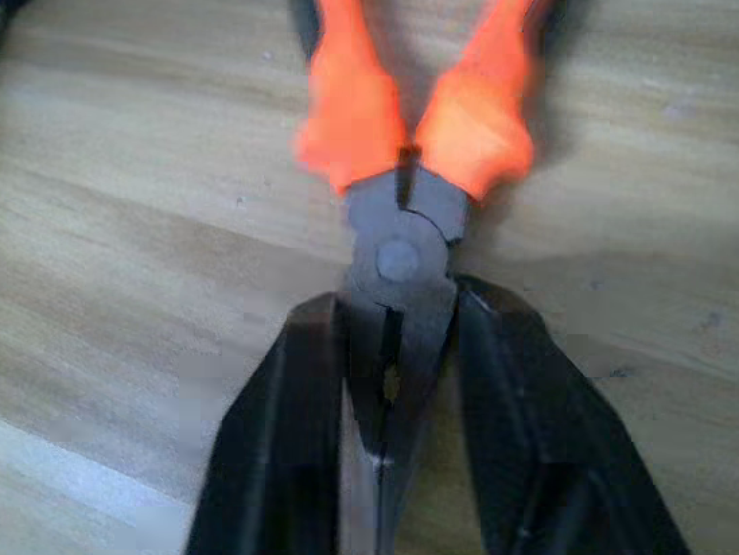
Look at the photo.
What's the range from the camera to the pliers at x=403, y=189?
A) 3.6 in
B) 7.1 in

A) 3.6 in

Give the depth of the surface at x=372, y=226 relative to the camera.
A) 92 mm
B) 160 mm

A) 92 mm

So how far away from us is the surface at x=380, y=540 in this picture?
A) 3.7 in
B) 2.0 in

A) 3.7 in

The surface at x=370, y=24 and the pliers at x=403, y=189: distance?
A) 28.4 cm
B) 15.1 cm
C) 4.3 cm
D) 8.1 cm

C) 4.3 cm

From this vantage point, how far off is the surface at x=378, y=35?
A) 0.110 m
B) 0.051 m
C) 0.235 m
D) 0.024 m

A) 0.110 m

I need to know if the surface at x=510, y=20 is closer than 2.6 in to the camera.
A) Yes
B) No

B) No

